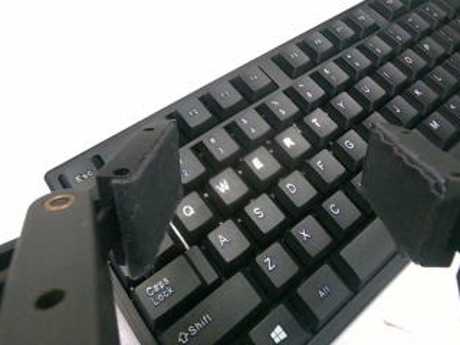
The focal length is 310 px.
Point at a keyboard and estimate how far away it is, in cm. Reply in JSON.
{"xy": [278, 262], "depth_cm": 12.4}
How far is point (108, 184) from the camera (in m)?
0.071
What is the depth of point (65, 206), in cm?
6.9
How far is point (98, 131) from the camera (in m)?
0.166
